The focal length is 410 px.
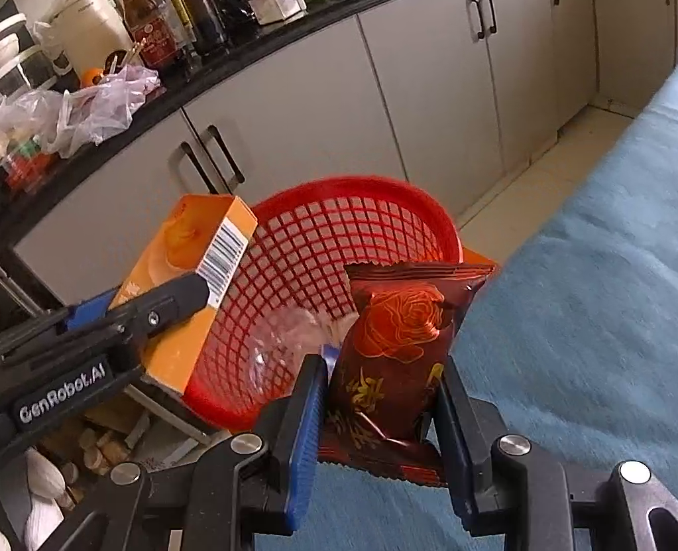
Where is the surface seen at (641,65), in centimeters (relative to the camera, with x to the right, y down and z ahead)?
(117.6, -82.4, 110.7)

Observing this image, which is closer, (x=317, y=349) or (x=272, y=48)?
(x=317, y=349)

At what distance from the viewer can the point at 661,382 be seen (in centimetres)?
13.6

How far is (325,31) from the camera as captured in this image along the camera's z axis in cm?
67.8

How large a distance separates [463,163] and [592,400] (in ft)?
3.456

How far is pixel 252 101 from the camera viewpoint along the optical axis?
67.8 cm

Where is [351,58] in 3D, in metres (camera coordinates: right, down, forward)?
(0.019, -0.438, 0.741)

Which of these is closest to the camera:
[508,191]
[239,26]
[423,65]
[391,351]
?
[391,351]

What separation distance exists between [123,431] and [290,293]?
946 millimetres

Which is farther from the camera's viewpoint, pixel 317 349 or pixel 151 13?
pixel 151 13

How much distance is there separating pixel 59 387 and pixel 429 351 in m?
0.110

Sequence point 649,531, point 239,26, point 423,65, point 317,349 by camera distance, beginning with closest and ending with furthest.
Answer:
point 649,531
point 317,349
point 239,26
point 423,65

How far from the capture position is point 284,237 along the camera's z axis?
346 mm

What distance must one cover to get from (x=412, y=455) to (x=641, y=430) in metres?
0.115

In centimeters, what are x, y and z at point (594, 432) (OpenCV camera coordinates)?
(10.5, 6.8, 13.7)

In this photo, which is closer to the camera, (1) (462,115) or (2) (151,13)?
(2) (151,13)

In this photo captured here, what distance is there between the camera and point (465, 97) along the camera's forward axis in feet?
3.186

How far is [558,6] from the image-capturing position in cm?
99.2

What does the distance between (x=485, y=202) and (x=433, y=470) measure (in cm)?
127.3

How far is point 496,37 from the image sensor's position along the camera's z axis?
922 mm

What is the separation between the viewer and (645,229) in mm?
188

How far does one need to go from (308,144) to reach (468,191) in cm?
59.3

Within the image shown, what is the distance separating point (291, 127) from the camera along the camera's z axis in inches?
29.52
